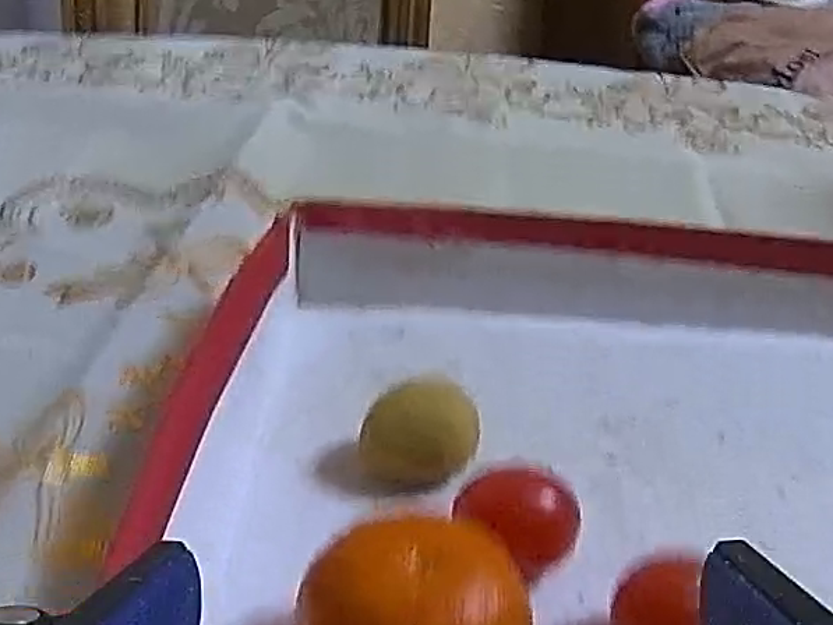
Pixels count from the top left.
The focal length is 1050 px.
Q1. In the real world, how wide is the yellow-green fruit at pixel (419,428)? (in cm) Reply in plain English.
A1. For the yellow-green fruit at pixel (419,428), the width is 3.1 cm.

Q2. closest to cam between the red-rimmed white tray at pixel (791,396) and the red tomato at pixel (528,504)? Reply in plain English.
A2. Of the red-rimmed white tray at pixel (791,396) and the red tomato at pixel (528,504), the camera is closer to the red tomato.

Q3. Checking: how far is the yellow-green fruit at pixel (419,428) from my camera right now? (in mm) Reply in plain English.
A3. Measured from the camera, the yellow-green fruit at pixel (419,428) is 247 mm away.

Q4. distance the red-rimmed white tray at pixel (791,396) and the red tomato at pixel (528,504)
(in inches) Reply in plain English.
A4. A straight line from the red-rimmed white tray at pixel (791,396) to the red tomato at pixel (528,504) would be 4.8 in long.

